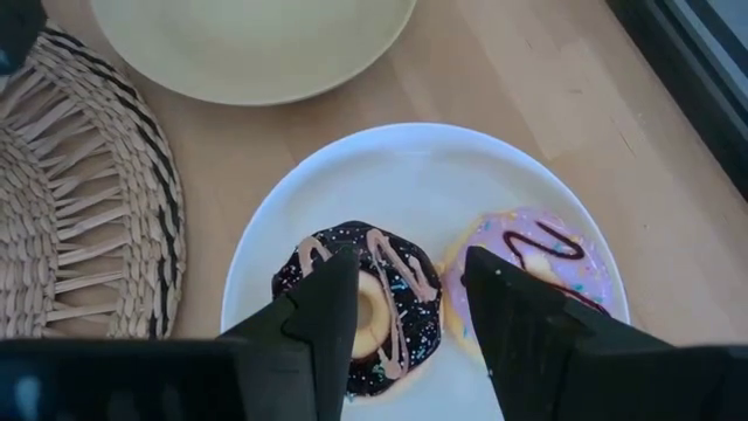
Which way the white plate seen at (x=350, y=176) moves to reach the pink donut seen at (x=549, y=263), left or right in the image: right.
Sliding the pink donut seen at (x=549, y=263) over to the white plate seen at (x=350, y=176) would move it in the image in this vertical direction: up.
